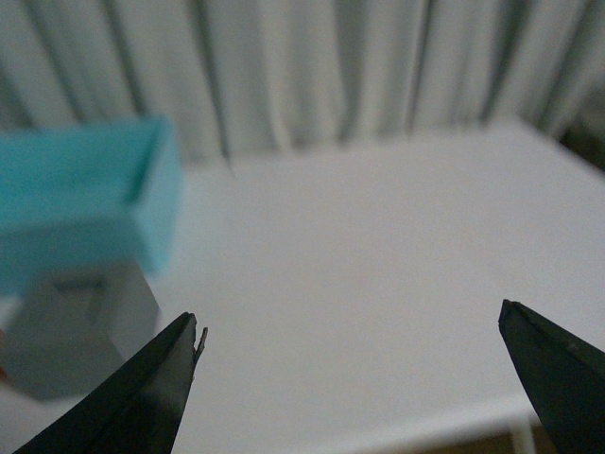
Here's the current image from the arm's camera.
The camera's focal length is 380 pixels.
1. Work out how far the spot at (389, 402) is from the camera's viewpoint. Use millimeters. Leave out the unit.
351
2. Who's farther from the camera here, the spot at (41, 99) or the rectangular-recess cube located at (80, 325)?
spot at (41, 99)
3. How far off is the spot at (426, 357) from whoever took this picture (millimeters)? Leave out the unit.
391
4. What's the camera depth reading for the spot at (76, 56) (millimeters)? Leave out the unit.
514
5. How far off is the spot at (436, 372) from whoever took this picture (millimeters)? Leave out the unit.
375
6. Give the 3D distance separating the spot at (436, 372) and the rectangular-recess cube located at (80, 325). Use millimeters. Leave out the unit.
333
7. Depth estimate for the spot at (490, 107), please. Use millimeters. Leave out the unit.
649
